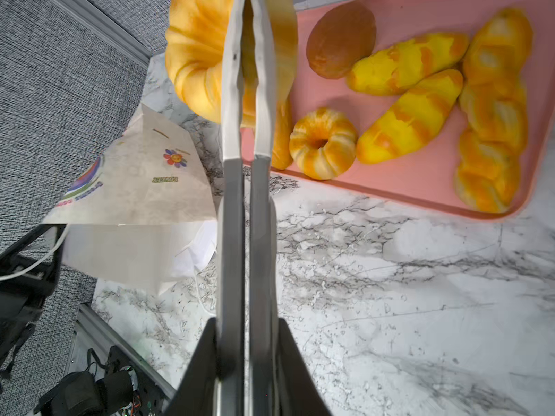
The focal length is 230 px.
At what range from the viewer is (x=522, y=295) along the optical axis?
0.835 ft

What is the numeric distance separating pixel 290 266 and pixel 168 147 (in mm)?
275

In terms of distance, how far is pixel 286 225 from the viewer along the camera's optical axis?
37.2 centimetres

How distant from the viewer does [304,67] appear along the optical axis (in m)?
0.39

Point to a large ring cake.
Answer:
[196, 61]

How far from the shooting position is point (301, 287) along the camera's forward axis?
0.35 metres

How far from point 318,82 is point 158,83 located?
1.571 ft

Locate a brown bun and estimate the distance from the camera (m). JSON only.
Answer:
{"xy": [341, 39], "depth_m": 0.324}

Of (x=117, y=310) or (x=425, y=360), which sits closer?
(x=425, y=360)

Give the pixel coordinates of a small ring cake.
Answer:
(323,142)

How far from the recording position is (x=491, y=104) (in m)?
0.26

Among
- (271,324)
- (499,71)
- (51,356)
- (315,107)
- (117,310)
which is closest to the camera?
(271,324)

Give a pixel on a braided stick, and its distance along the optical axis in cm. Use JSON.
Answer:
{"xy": [492, 107], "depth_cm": 25.6}

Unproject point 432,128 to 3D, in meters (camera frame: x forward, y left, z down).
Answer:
(0.279, -0.170, -0.083)

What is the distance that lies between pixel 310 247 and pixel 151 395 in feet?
1.38

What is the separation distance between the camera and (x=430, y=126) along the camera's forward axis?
10.93 inches

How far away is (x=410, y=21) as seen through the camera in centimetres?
33.2

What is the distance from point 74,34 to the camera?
1.747 feet

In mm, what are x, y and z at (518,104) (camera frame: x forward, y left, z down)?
(252, -229, -94)

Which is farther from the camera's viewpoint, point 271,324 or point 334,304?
point 334,304

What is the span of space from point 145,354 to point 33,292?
30.4 cm
